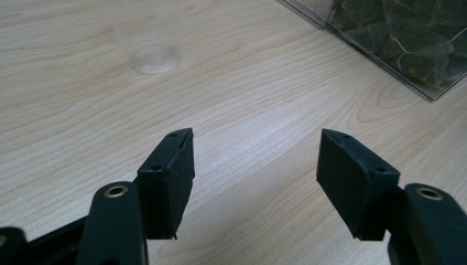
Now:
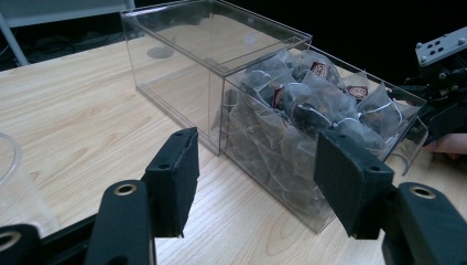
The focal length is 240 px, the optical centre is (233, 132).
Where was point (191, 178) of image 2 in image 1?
on the gripper
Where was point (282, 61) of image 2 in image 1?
out of view
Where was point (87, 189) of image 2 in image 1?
[200, 33]
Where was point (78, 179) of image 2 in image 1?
[191, 25]
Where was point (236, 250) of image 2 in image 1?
[347, 98]
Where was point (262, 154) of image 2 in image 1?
[387, 11]
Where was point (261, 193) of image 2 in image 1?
[368, 64]
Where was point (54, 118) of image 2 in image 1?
out of view
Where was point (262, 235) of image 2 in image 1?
[372, 93]
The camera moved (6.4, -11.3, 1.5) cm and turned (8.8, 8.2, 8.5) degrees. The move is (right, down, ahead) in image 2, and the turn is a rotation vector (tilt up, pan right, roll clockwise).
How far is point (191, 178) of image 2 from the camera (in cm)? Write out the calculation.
Same point in image 1: it moves with the camera, so can't triangulate
Estimated depth ≈ 9.0 cm
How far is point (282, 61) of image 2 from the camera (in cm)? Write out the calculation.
Same point in image 1: out of view, so can't triangulate
Estimated depth ≈ 25.1 cm
